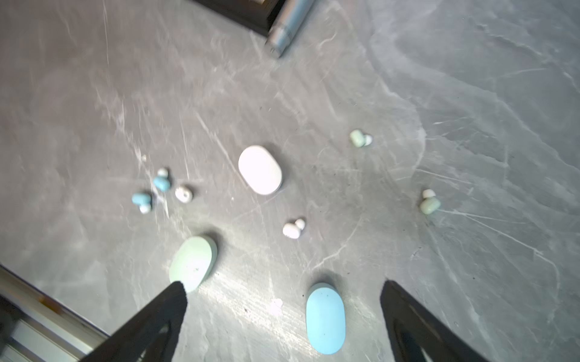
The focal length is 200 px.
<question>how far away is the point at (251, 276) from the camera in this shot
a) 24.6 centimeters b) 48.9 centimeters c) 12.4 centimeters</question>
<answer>a) 24.6 centimeters</answer>
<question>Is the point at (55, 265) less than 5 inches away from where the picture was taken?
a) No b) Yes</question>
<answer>a) No</answer>
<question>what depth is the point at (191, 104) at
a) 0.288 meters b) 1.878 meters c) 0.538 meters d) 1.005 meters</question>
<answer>a) 0.288 meters</answer>
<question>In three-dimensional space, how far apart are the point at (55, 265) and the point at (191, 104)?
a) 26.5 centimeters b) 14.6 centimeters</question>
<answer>a) 26.5 centimeters</answer>
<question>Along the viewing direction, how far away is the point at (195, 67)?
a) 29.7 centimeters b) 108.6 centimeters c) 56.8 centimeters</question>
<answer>a) 29.7 centimeters</answer>
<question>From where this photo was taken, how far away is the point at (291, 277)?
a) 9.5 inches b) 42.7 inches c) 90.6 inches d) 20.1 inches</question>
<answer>a) 9.5 inches</answer>
